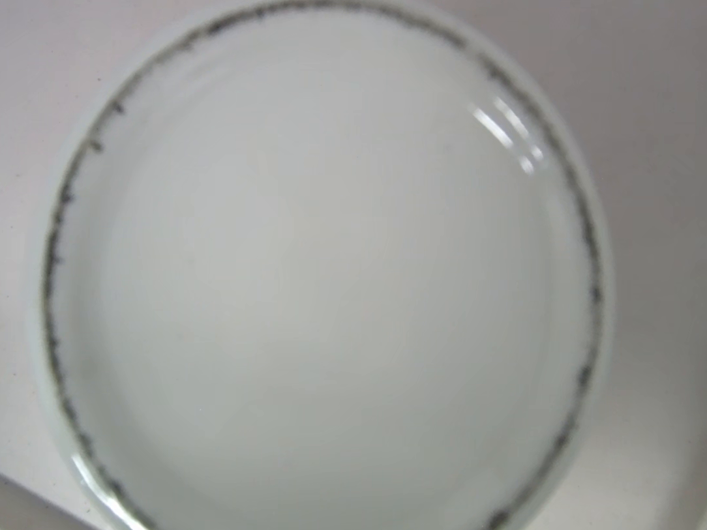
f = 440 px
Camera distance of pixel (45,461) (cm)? 15 centimetres.
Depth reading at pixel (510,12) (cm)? 15 centimetres.
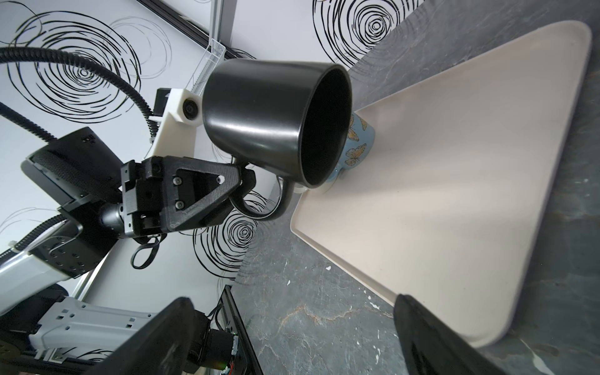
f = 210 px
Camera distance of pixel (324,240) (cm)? 36 centimetres.
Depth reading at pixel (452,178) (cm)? 21 centimetres.
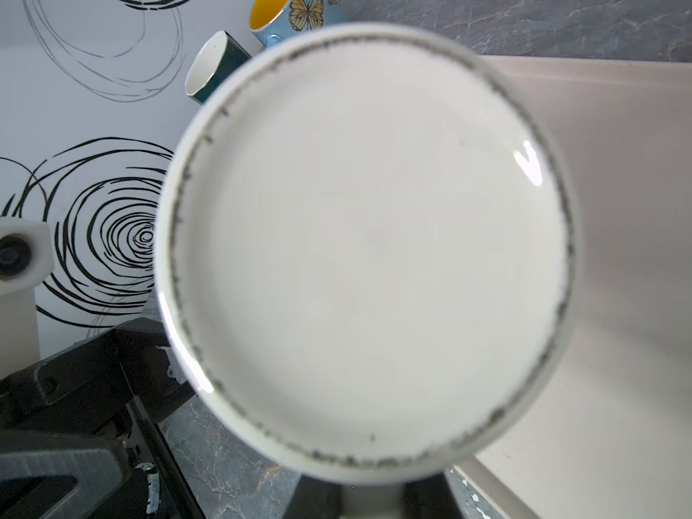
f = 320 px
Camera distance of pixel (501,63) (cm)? 26 centimetres.
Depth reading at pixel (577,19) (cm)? 24 centimetres.
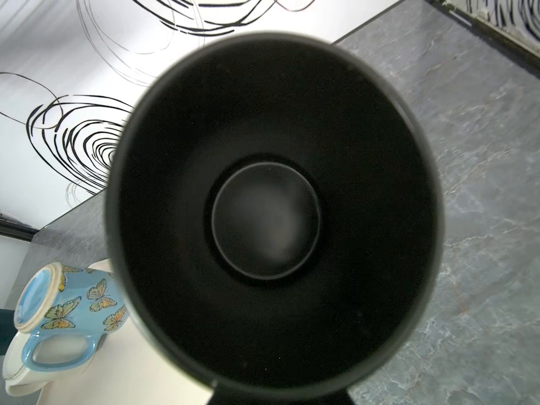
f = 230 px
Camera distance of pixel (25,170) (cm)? 60 centimetres.
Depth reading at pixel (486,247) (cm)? 20 centimetres.
